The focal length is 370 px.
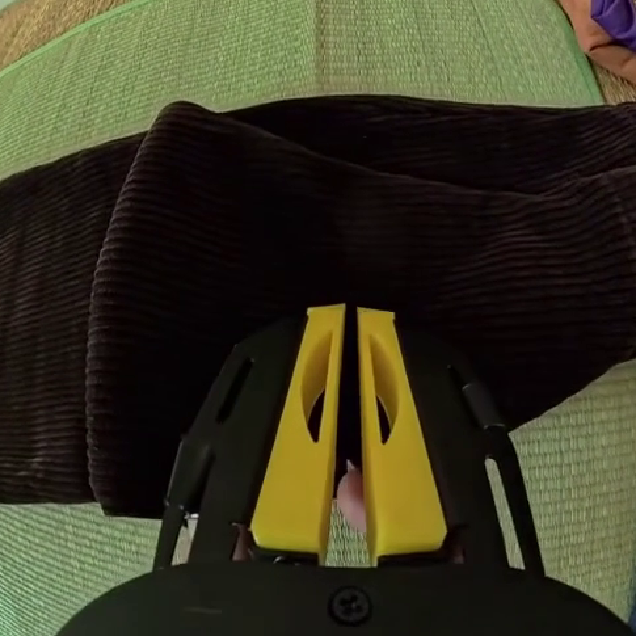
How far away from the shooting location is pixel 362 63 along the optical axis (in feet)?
0.701

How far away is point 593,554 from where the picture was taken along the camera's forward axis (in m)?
0.143

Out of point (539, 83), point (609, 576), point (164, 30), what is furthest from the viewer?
point (164, 30)

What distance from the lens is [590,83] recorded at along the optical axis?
0.600 feet

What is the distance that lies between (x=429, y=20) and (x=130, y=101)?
0.239 metres

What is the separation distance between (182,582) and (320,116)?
0.716 ft

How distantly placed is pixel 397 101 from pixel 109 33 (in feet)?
1.036

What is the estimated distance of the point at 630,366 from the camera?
15.5cm

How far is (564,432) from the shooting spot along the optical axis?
0.159 meters

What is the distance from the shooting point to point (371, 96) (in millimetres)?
196

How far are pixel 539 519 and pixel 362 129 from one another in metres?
0.236

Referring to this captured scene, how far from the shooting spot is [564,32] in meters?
0.191

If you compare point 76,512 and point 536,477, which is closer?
point 536,477

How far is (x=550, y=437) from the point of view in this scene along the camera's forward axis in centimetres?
16.0

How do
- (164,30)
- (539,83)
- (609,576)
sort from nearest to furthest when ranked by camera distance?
1. (609,576)
2. (539,83)
3. (164,30)

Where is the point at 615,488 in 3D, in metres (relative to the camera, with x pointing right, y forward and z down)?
(0.163, 0.147, 0.095)

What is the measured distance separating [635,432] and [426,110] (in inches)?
8.63

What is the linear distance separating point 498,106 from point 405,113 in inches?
2.30

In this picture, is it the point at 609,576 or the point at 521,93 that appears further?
the point at 521,93

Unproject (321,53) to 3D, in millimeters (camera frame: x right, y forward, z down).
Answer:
(-1, 220, -186)

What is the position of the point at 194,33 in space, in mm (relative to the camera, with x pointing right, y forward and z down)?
(-109, 248, -238)

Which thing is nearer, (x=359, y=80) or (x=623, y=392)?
(x=623, y=392)

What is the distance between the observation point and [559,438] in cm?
15.9
